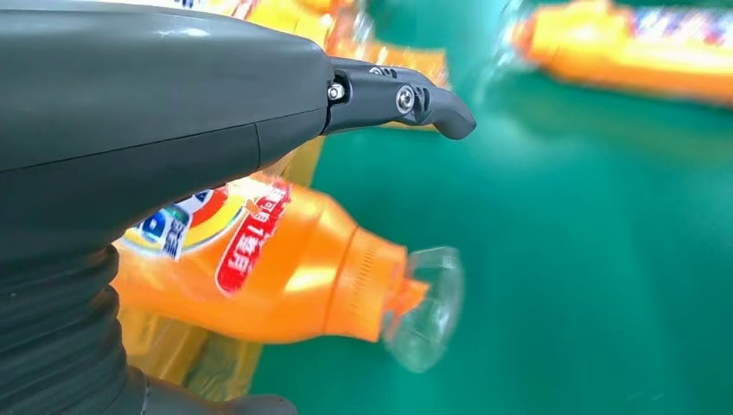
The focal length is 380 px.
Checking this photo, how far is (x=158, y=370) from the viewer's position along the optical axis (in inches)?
7.71

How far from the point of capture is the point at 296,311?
0.162m

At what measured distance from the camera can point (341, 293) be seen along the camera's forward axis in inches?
6.50

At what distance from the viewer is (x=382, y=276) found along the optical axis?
170mm

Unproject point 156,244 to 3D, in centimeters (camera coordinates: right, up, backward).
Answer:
(-9.1, -1.4, -16.1)

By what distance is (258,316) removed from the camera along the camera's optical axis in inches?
6.34

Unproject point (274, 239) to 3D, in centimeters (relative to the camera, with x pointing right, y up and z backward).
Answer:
(-4.0, -1.3, -16.4)

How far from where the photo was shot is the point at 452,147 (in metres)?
0.326

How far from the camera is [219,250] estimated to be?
0.161 meters

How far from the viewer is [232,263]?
161mm

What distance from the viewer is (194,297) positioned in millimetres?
162

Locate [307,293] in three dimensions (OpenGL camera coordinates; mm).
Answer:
(-25, -36, -162)
